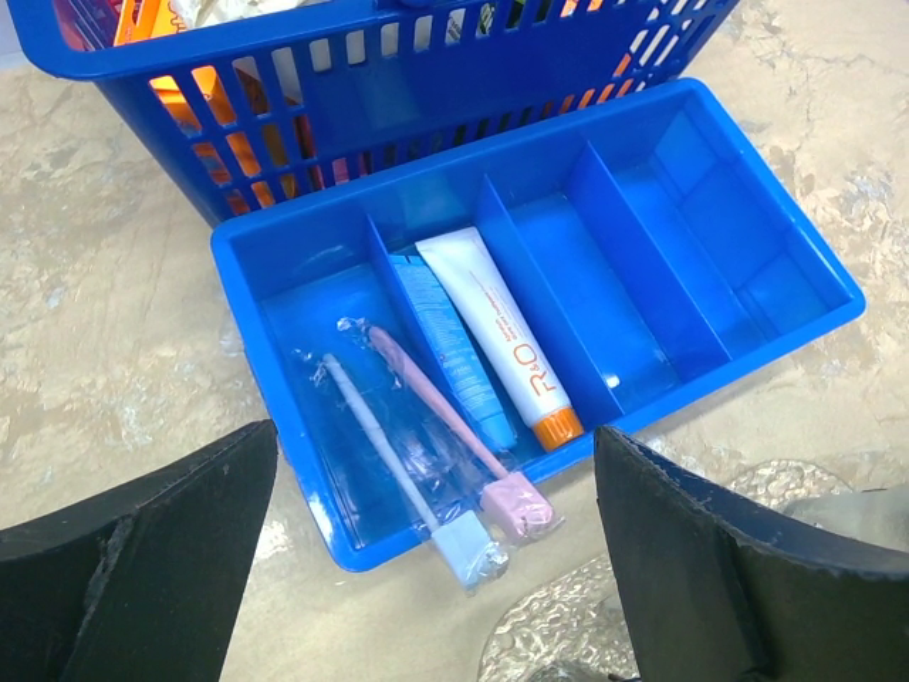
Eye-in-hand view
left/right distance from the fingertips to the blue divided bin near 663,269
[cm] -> right: 14.1
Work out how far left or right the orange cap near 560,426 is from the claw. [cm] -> right: 6.7
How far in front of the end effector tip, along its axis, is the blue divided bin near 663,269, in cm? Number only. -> 19.6
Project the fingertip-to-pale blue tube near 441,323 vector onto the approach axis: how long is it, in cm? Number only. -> 16.9
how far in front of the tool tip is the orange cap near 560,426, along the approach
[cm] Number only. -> 10.6
